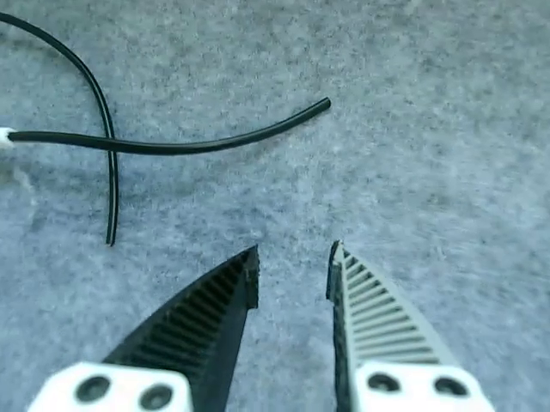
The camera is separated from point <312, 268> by 0.152 m.
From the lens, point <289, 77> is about 0.164 m away.
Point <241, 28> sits 0.169 m from the camera.
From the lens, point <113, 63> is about 0.170 m away.
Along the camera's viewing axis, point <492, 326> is 0.146 m out.
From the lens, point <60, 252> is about 0.158 m away.
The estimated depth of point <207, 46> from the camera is 0.169 m.
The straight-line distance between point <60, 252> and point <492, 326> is 0.171 m.
